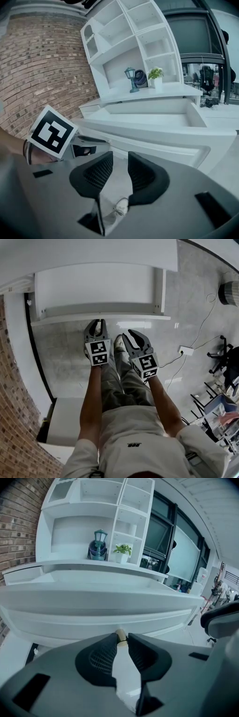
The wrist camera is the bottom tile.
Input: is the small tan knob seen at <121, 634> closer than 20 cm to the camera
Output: Yes.
